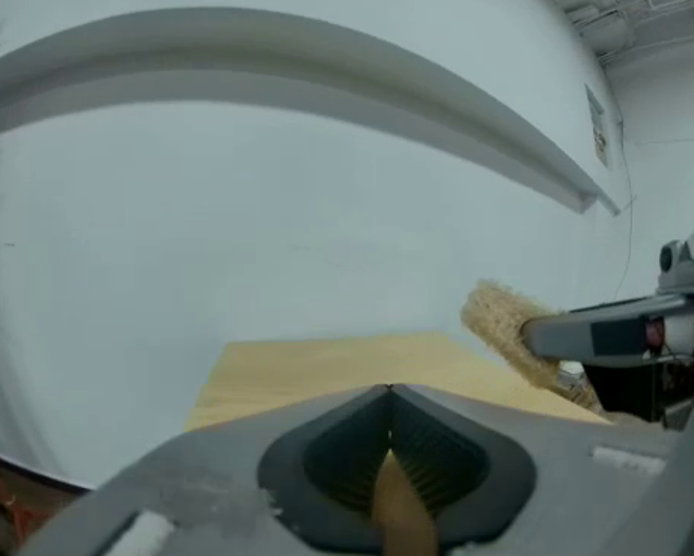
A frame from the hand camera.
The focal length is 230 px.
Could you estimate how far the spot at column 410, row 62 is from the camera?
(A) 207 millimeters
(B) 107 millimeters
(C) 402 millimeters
C

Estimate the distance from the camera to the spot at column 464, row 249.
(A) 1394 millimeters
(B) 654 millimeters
B

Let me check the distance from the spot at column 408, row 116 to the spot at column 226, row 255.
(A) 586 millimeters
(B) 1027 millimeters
A

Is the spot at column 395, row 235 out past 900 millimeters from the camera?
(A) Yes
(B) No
B

